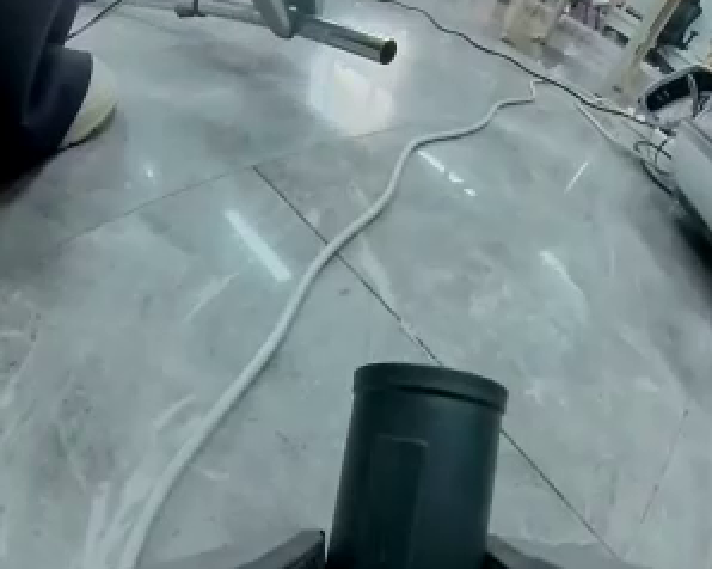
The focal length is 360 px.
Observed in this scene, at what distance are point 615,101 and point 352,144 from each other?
0.95 m

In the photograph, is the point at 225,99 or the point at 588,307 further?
the point at 225,99

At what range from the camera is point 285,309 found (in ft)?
0.74

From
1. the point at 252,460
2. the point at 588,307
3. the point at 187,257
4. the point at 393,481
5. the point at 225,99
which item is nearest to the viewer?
the point at 393,481

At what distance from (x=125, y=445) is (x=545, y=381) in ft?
0.87

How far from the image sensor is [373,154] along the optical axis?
1.183ft

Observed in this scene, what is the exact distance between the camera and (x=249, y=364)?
19.8 cm

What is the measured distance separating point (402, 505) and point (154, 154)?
0.35 meters

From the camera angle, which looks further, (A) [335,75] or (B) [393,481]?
(A) [335,75]

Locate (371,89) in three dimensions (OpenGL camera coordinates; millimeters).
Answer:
(17, 260, -467)

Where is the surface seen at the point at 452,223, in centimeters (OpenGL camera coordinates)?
(8.4, 5.5, -31.3)

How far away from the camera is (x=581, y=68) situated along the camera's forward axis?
1.04m

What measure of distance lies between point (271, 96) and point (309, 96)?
0.04 m

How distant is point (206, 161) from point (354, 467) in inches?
12.06

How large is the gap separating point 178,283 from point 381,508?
0.20 m

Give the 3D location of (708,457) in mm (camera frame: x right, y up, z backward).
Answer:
(305, -137, -203)

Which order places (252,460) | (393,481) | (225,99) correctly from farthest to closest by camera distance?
1. (225,99)
2. (252,460)
3. (393,481)

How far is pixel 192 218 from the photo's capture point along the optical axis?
0.27 meters

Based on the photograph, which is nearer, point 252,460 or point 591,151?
point 252,460

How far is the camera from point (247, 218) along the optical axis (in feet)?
0.90

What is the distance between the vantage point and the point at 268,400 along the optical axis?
190 mm

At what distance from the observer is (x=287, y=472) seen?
0.17 m

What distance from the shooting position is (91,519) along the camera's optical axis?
13.5 centimetres
